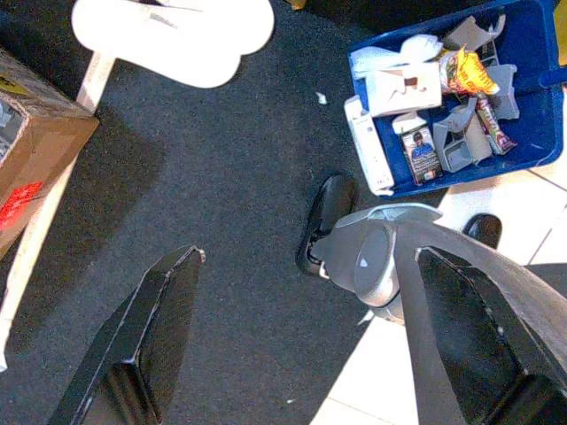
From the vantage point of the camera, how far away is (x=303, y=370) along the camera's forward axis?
73.0cm

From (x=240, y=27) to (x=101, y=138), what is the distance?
306 mm

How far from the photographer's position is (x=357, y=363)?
2.410 feet

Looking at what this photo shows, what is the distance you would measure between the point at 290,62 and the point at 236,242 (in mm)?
333

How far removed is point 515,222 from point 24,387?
1.017 metres

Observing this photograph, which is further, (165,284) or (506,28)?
(506,28)

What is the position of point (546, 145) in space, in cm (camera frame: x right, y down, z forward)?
(40.4, -10.6, 55.7)

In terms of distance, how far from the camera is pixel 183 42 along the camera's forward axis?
59.2 cm

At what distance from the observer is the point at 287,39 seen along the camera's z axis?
60.5 cm

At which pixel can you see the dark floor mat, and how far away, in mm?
[221,265], 676 mm

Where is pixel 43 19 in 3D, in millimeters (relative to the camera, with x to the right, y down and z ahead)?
(-395, -316, 577)

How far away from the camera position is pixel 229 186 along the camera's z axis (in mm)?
649

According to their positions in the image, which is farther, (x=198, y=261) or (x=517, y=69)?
(x=517, y=69)

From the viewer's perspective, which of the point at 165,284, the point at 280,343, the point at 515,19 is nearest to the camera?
the point at 165,284

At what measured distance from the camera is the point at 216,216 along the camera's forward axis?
65.9cm

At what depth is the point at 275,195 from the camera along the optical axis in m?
0.655

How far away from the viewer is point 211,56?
599mm

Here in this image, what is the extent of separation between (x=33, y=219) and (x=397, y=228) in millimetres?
646
